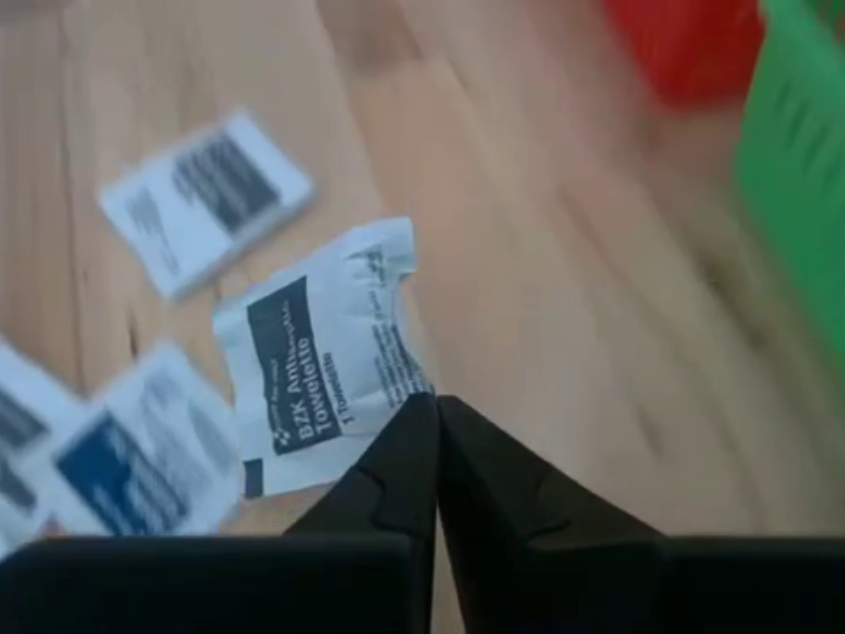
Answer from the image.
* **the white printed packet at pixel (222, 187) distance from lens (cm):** 18.3
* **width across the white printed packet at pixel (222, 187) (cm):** 5.6
